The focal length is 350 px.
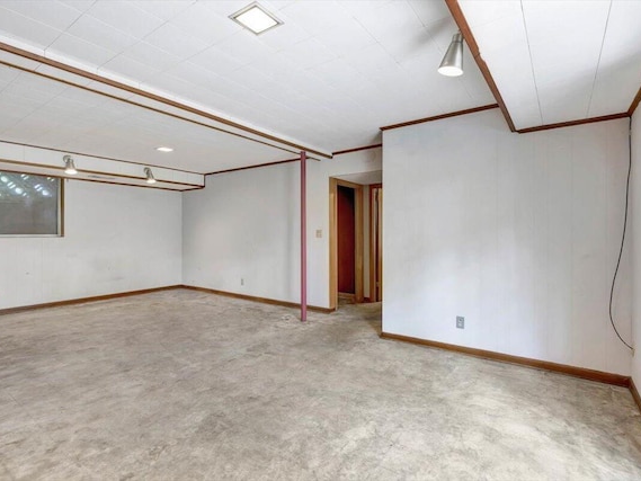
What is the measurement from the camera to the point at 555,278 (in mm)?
3148

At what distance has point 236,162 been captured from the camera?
6144 millimetres

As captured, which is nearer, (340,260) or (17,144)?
(17,144)

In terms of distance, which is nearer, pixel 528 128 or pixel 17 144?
pixel 528 128

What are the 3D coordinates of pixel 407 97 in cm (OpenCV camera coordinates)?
(82, -134, 322)

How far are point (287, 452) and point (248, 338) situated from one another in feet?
7.64

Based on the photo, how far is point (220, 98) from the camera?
10.7 ft

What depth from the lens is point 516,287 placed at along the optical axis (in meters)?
3.34

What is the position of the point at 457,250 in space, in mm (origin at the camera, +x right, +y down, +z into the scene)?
(1475, 108, 3666)

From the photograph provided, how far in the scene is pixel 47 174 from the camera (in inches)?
236

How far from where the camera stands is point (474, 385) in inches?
114

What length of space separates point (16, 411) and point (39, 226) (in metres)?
4.70

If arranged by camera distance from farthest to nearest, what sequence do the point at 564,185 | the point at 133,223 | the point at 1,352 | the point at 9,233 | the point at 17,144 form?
the point at 133,223 > the point at 9,233 > the point at 17,144 > the point at 1,352 > the point at 564,185

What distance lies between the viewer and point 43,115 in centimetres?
373

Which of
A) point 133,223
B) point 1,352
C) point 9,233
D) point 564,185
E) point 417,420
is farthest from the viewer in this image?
point 133,223

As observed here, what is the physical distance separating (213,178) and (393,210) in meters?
4.54

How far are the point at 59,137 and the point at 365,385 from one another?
190 inches

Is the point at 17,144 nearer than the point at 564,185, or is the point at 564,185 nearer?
the point at 564,185

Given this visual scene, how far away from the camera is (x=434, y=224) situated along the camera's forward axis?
3.83 m

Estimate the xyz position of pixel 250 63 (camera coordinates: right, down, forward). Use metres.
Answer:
(-0.52, -1.32, 2.61)

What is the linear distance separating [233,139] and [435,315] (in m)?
3.34

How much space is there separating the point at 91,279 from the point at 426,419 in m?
6.81

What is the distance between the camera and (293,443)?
2159 mm
